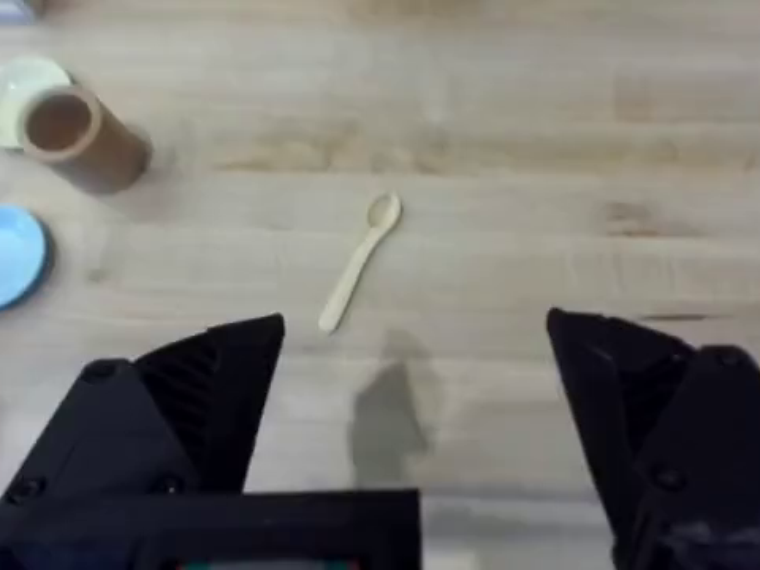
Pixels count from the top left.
required jaw opening for the brown cup at (75,136) - 5.5 cm.
distance camera to the brown cup at (75,136) - 40.9 cm.
